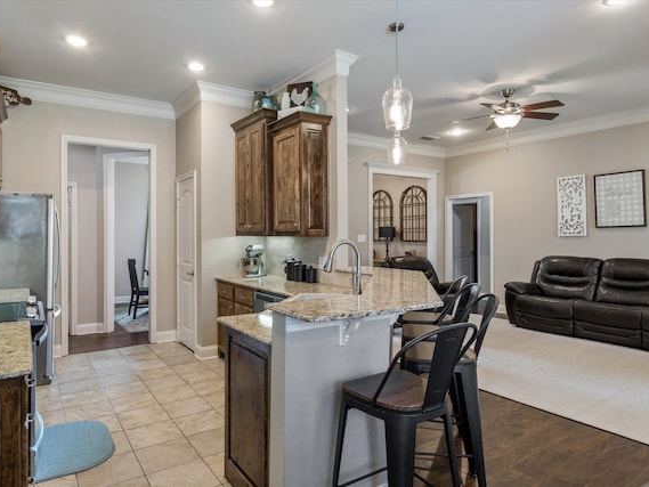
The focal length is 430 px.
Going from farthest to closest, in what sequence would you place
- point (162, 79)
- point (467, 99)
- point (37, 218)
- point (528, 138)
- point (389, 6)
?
point (528, 138)
point (467, 99)
point (162, 79)
point (37, 218)
point (389, 6)

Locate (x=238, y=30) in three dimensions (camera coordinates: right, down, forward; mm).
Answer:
(-678, -1687, 3396)

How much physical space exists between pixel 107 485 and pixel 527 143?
23.1ft

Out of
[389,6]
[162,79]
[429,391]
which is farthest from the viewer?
[162,79]

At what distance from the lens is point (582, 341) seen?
213 inches

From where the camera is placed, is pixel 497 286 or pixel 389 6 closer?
pixel 389 6

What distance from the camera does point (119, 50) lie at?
12.3 ft

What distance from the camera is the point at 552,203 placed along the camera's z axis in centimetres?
667

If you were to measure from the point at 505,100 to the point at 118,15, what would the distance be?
4.13 meters

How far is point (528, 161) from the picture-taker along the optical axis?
6.99 metres

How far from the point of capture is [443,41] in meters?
3.65

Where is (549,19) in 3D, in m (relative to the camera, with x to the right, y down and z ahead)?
(1.70, -1.69, 3.32)

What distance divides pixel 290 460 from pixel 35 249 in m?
3.18

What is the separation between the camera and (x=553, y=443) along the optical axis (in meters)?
2.81

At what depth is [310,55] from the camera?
387 cm

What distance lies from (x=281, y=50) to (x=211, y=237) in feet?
6.75

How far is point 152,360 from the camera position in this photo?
4.54m

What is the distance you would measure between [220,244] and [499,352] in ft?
10.9

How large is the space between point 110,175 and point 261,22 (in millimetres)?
3598

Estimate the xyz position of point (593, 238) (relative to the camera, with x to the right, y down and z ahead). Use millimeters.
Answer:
(3799, -65, 6211)

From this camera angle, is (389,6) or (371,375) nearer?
(371,375)

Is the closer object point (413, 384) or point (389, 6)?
point (413, 384)

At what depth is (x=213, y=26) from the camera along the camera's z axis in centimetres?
334
